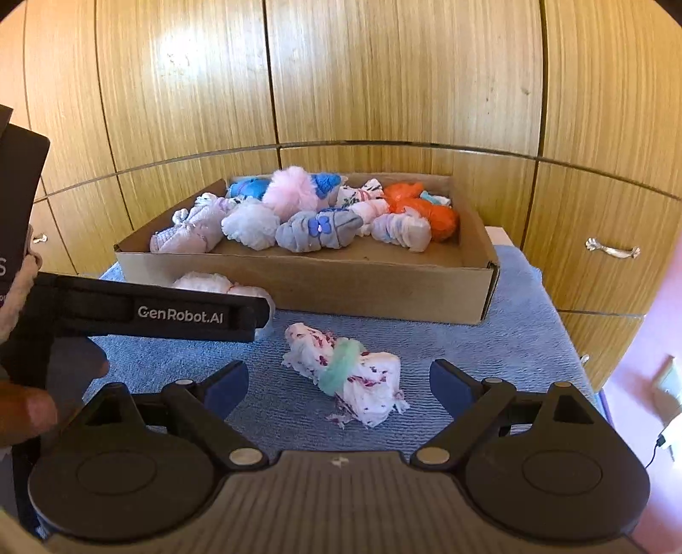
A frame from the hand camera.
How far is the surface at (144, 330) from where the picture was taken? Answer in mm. 102 mm
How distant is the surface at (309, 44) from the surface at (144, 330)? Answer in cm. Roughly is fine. 36 cm
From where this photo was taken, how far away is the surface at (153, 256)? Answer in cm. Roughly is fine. 22 cm
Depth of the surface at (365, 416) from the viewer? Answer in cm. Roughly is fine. 14 cm
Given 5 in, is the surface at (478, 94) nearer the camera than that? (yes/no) No
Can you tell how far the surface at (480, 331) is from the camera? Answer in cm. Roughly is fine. 19 cm
